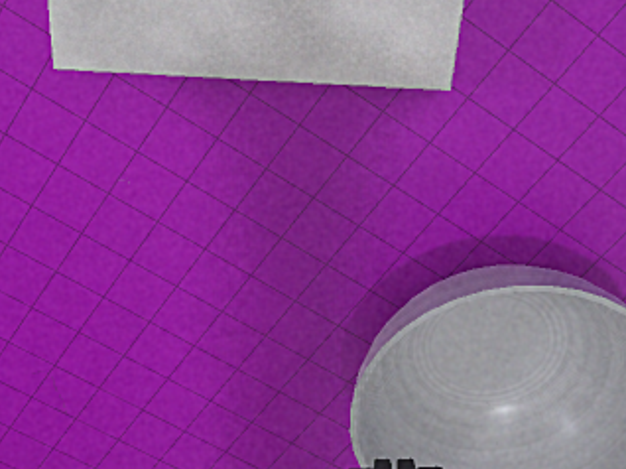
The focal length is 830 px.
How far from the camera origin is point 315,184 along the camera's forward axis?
38.4cm

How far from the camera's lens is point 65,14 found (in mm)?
304

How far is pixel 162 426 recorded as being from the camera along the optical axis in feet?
1.513

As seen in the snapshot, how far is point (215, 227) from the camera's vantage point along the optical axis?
396 millimetres

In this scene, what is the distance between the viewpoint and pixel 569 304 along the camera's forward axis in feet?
1.338

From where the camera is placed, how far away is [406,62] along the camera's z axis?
316 millimetres
